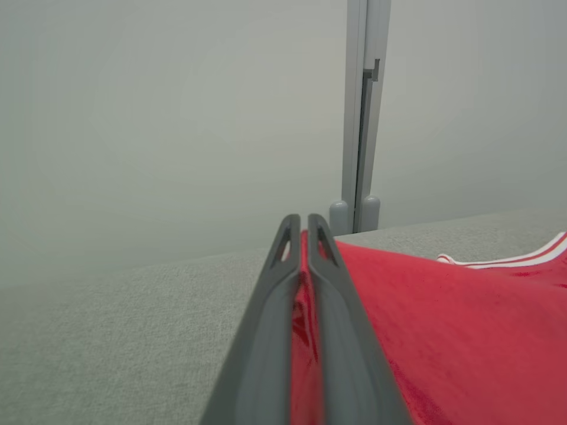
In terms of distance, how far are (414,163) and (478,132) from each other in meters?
0.14

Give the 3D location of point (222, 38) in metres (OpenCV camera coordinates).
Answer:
(-0.090, -0.257, 0.425)

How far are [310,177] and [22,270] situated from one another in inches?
24.00

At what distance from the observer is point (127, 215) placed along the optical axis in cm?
56.3

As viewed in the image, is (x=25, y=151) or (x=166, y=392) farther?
(x=25, y=151)

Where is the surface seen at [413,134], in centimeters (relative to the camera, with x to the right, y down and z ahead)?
(25.0, -15.0, 53.4)

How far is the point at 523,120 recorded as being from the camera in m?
0.53

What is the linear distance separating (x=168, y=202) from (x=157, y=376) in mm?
401

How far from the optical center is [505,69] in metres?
0.47

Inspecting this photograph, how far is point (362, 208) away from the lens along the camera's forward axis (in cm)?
60.9

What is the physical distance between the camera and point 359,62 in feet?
1.50

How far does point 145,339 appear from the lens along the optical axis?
9.02 inches

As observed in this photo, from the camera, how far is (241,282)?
275 mm

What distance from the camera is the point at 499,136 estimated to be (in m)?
0.54

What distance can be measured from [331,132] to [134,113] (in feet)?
1.06

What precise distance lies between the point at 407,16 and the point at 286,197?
37.0 cm

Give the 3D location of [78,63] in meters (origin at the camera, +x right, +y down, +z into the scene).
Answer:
(-0.296, -0.216, 0.426)

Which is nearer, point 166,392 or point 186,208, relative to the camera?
point 166,392

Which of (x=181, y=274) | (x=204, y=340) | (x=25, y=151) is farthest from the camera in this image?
(x=25, y=151)

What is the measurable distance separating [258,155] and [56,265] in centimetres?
47.0

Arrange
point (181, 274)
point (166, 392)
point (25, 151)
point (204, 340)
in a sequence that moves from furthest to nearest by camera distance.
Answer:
point (25, 151) → point (181, 274) → point (204, 340) → point (166, 392)

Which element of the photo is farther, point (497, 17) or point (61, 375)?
point (497, 17)

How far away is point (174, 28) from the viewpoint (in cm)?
41.3
